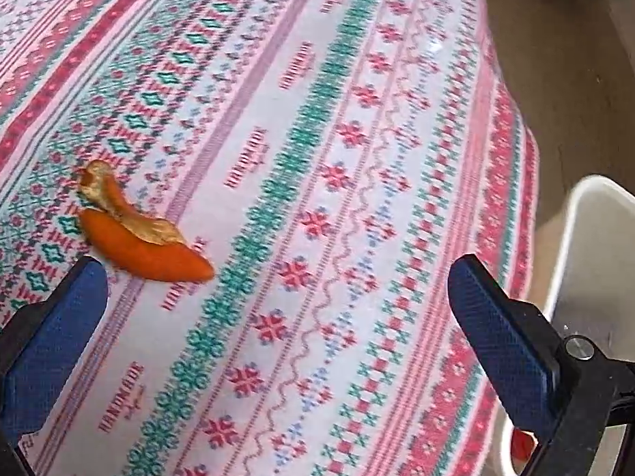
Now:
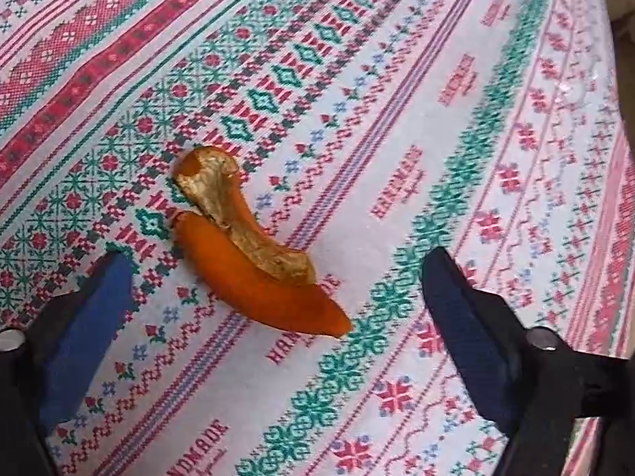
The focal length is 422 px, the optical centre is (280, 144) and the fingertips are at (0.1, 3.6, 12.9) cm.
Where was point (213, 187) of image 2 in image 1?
[102, 189]
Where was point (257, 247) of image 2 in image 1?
[142, 227]
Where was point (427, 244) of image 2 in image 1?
[276, 201]
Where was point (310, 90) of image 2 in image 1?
[171, 105]
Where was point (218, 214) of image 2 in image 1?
[112, 208]
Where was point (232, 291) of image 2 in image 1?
[127, 261]
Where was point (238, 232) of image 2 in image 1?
[127, 218]
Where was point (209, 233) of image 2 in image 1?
[105, 222]
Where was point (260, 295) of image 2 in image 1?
[148, 260]
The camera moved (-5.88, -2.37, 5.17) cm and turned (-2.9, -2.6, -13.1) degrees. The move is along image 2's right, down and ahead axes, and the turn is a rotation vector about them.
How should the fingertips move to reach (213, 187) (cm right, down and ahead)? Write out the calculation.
Match in image 1: (102, 189)
Lens distortion: too large to triangulate
Depth ≈ 15.4 cm
Right of the camera = (x - centre x) * depth / focal length = (213 - 280) * 15.4 / 422 = -2.4 cm
Down from the camera = (y - centre y) * depth / focal length = (187 - 144) * 15.4 / 422 = 1.6 cm
From the fingertips = (right, down, depth) - fingertips = (-2.4, 1.6, 15.4) - (0.1, 3.6, 12.9) = (-2.5, -2.0, 2.5) cm
Between the fingers? no
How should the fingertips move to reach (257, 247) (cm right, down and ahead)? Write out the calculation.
Match in image 1: (142, 227)
Lens distortion: too large to triangulate
Depth ≈ 14.1 cm
Right of the camera = (x - centre x) * depth / focal length = (257 - 280) * 14.1 / 422 = -0.8 cm
Down from the camera = (y - centre y) * depth / focal length = (247 - 144) * 14.1 / 422 = 3.4 cm
From the fingertips = (right, down, depth) - fingertips = (-0.8, 3.4, 14.1) - (0.1, 3.6, 12.9) = (-0.9, -0.2, 1.2) cm
Between the fingers? maybe
